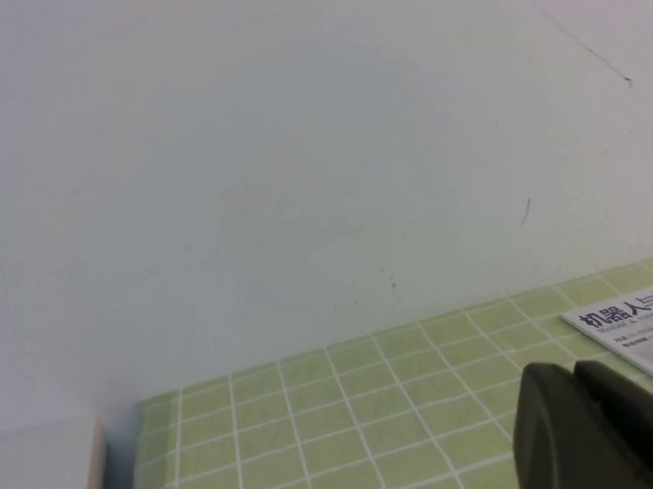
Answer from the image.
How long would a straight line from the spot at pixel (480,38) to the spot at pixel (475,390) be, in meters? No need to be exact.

approximately 0.32 meters

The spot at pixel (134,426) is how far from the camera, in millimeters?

approximately 634 millimeters

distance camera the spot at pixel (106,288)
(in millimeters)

approximately 578 millimeters

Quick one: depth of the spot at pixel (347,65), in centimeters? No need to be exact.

approximately 55 centimeters

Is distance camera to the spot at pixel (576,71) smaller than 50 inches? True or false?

true

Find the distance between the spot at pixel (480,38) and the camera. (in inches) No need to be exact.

approximately 22 inches

